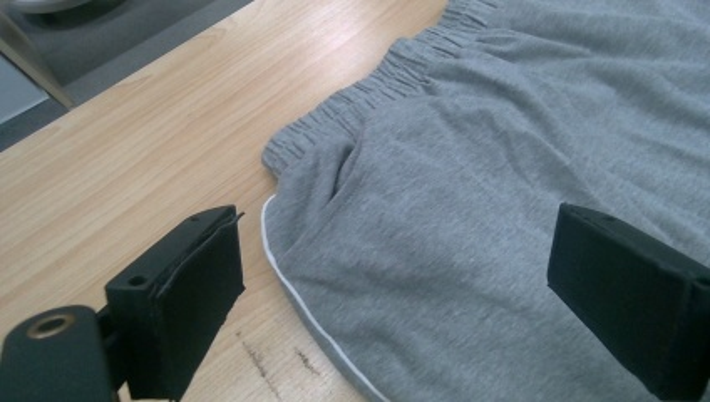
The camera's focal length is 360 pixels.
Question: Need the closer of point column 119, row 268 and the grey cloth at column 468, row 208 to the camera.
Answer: the grey cloth at column 468, row 208

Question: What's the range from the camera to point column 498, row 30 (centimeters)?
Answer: about 27.1 centimetres

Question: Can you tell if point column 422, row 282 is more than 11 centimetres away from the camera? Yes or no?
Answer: yes

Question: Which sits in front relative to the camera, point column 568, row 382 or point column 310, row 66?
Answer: point column 568, row 382

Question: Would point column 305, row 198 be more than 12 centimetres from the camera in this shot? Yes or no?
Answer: yes

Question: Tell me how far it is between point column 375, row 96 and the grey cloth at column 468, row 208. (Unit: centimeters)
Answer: about 10.6 centimetres

